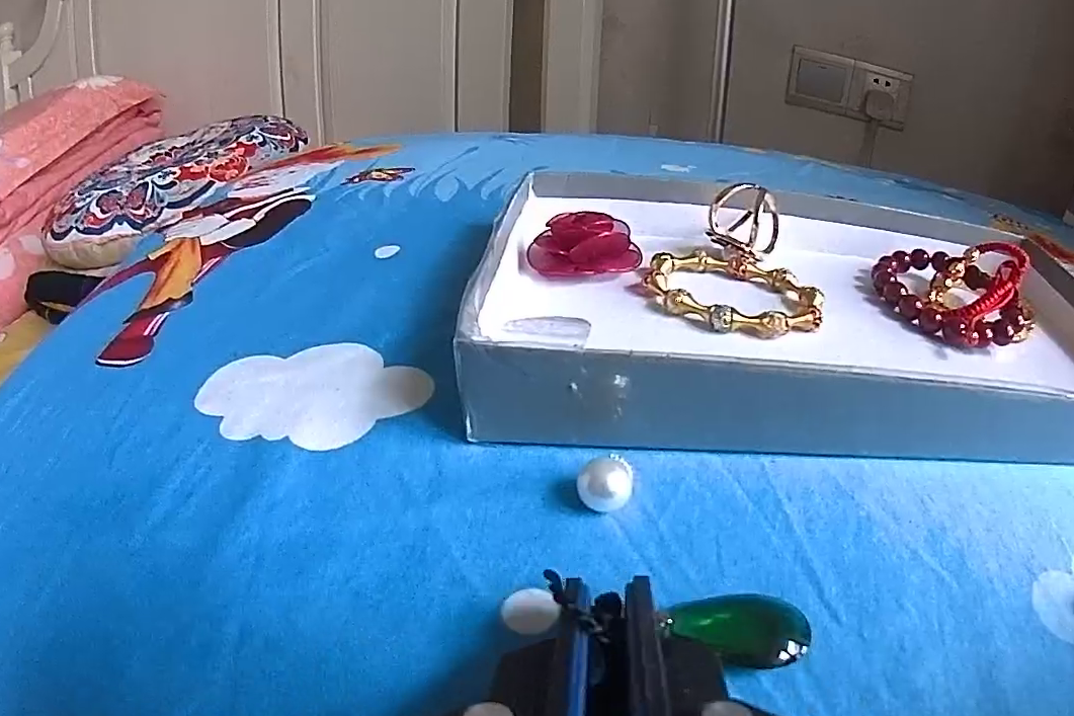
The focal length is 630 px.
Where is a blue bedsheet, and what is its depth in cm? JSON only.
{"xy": [207, 590], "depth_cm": 12.7}
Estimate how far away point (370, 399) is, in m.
0.189
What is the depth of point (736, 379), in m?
0.159
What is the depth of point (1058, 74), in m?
0.606
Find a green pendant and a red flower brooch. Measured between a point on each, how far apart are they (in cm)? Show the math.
Green pendant: pixel (740, 628), depth ≈ 12.2 cm
Red flower brooch: pixel (586, 246), depth ≈ 24.6 cm
Offset in the image plane ≈ 12.4 cm
Depth offset = 24.6 - 12.2 = 12.4 cm
Total distance = sqrt(offset in the image plane^2 + depth offset^2) = sqrt(12.4^2 + 12.4^2) = 17.5 cm
